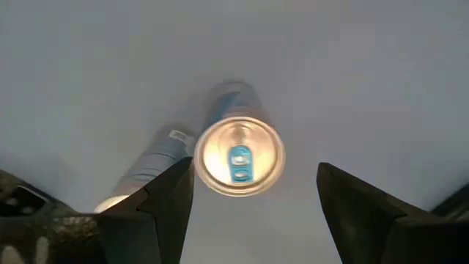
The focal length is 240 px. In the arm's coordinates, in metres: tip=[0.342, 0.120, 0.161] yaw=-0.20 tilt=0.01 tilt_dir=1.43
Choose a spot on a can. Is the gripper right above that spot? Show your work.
Can: pixel (239, 149)
Spot straight below the gripper: (253, 140)
Gap right in the picture ≈ -0.008 m
Gap up in the picture ≈ -0.006 m
Picture right, in the arm's axes = (cos(yaw), sin(yaw)) = (cos(-0.20), sin(-0.20)) = (0.980, -0.199)
Picture up, in the arm's axes = (-sin(yaw), cos(yaw)) = (0.199, 0.980)
Move = gap right × picture right + gap up × picture up = -0.008 × (0.980, -0.199) + (-0.006) × (0.199, 0.980) = (-0.009, -0.004) m
Goal = tip + move = (0.342, 0.120) + (-0.009, -0.004) = (0.333, 0.116) m
Length of the move = √((-0.009)² + (-0.004)²) = 0.010 m
Lined up (within 0.02 m)? 0.010 < 0.02, so yes
